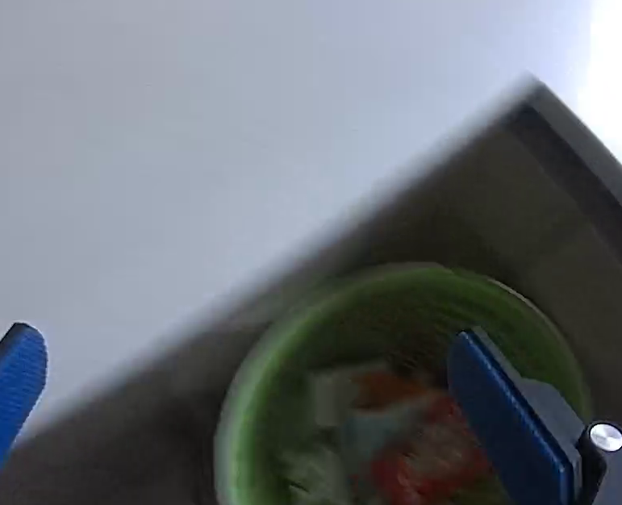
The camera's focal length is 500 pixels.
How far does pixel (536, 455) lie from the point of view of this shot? It's roughly 0.078 metres from the lens.
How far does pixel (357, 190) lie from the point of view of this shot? It's roughly 0.187 metres from the lens.
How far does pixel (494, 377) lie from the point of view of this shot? It's roughly 0.094 metres from the lens.
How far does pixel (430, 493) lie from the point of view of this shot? It's roughly 0.432 metres from the lens.
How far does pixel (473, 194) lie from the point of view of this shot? It's roughly 0.339 metres from the lens.
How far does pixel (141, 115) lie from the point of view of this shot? It's roughly 0.193 metres from the lens.
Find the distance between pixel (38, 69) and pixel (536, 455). Just about 0.242 metres.
